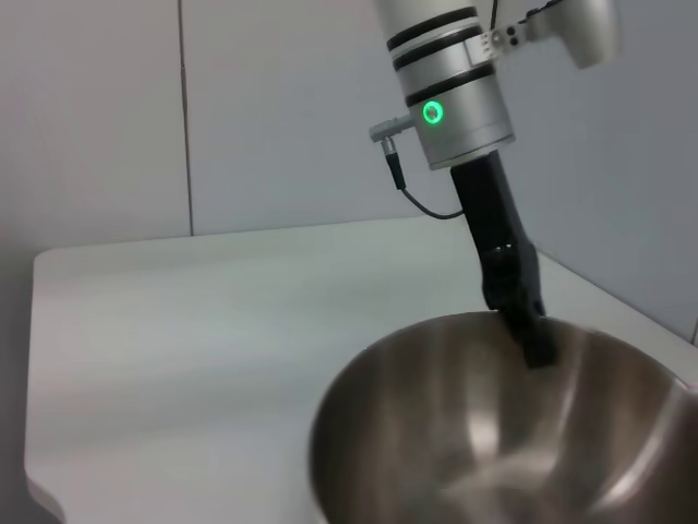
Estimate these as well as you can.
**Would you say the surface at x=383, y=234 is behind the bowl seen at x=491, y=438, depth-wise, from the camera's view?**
Yes

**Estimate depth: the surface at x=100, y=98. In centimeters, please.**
About 73.3 cm

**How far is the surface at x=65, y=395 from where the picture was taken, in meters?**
About 0.522 m

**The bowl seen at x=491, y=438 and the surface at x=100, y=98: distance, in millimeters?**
About 552 mm

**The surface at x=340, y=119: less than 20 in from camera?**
No

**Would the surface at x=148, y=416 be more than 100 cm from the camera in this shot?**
No

